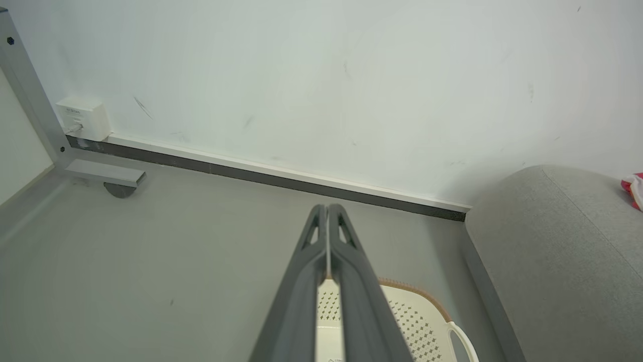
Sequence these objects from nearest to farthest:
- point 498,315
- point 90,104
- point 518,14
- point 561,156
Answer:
point 518,14, point 498,315, point 90,104, point 561,156

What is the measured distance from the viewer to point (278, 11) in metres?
0.471

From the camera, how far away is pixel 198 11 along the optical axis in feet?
1.553

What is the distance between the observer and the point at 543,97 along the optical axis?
0.557 meters

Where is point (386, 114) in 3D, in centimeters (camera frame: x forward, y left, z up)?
(60.3, -15.9, 19.0)

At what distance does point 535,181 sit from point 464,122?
206 millimetres

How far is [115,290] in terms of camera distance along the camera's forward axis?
0.458 metres

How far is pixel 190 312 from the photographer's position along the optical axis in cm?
46.3

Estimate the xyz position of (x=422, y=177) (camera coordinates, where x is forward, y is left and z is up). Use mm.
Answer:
(728, -298, 41)

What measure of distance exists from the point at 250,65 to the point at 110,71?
336 millimetres

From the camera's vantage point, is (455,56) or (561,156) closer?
(455,56)

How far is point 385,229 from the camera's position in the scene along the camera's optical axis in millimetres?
738

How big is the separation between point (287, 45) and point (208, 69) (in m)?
0.187

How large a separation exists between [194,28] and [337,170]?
46.9 centimetres

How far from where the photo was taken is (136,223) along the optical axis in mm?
568

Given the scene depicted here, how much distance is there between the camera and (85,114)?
0.573 metres

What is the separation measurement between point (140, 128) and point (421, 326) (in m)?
0.814

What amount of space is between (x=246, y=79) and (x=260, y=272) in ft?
1.447

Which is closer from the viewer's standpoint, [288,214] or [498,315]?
[498,315]

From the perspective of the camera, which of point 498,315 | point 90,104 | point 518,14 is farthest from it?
point 90,104

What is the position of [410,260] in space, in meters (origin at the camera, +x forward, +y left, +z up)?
(0.677, -0.246, -0.190)

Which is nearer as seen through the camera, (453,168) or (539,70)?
(539,70)

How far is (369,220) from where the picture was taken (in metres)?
0.748
